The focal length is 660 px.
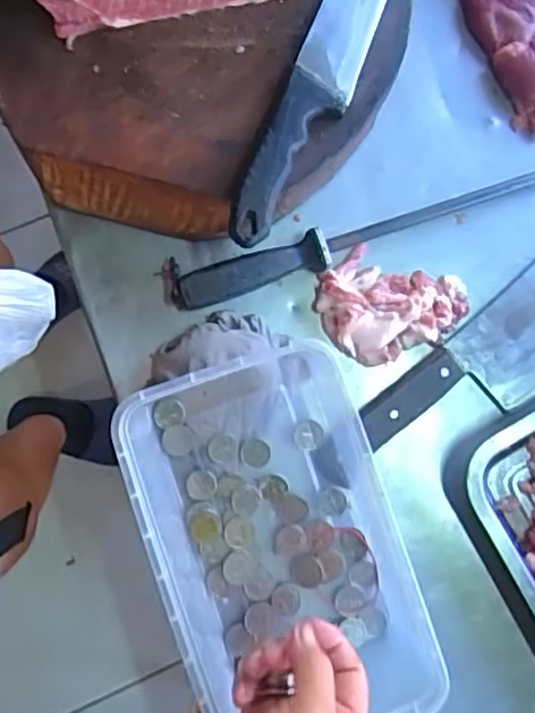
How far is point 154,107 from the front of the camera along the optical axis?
18.44 inches

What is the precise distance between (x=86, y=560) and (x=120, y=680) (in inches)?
7.59

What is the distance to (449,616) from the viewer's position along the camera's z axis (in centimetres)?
56.3

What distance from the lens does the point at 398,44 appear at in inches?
18.92

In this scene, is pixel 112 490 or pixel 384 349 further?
pixel 112 490

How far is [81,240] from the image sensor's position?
0.558m

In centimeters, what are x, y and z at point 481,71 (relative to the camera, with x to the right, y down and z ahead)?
(20.0, -26.8, 57.9)

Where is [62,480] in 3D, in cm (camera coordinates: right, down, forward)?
(-34.3, 19.0, 117.3)

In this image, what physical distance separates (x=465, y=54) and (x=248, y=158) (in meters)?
0.275

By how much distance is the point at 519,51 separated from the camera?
55.0 cm

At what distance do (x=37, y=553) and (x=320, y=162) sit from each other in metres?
0.942

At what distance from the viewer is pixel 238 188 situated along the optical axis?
449 millimetres

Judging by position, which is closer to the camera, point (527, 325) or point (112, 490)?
point (527, 325)

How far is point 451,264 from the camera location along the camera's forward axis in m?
0.576

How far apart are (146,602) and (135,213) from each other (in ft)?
2.803

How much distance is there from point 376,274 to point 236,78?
202 mm

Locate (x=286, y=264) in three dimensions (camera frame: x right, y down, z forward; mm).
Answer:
(15, -79, 535)

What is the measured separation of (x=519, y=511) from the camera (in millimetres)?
558

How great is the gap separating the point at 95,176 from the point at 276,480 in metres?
0.268

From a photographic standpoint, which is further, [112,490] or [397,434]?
[112,490]

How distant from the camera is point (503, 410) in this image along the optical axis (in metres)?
0.557
